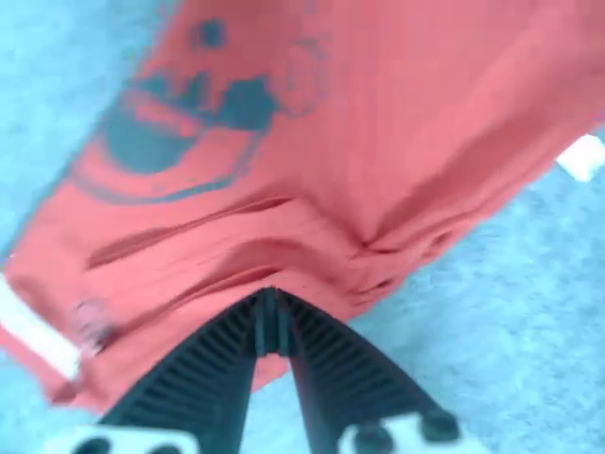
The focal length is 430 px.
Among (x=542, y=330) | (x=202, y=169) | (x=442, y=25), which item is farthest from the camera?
(x=542, y=330)

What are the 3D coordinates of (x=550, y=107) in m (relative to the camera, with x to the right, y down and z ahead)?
(0.102, -0.050, 0.176)

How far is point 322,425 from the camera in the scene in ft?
0.27

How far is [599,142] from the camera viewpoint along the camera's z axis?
0.18 metres

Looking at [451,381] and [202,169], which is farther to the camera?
[451,381]

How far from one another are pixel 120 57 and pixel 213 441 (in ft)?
0.51

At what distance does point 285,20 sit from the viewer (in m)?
0.17

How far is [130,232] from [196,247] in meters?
0.03

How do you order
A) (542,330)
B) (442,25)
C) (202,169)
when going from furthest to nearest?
(542,330) > (202,169) > (442,25)

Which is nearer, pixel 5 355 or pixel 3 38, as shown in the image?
pixel 3 38

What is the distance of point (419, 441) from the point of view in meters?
0.07

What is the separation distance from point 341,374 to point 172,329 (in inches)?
5.27

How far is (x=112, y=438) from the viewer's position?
0.235ft

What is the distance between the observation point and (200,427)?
80 mm

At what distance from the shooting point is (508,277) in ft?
0.67

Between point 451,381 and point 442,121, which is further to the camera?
point 451,381

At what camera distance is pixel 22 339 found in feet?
0.69

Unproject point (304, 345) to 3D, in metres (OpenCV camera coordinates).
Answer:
(0.001, 0.029, 0.105)

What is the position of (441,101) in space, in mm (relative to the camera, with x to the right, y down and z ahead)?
(58, -52, 176)

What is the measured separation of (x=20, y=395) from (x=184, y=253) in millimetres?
133

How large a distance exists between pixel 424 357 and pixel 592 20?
0.542 feet

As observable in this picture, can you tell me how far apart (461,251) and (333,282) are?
62 millimetres

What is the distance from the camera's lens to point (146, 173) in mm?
189
